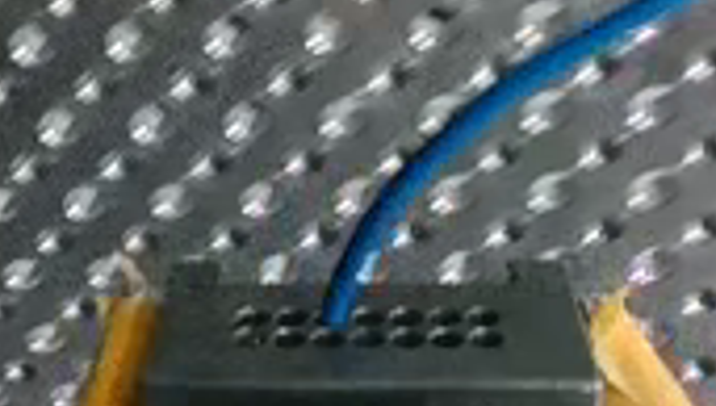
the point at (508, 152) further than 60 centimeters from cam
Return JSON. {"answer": false}
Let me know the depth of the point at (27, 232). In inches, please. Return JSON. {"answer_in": 11}
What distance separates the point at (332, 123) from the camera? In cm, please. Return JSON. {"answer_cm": 25}
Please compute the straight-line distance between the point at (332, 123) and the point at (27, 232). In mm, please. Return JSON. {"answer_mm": 77}
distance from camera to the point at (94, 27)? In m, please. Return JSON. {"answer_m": 0.24}
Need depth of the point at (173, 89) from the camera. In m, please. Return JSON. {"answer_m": 0.25}
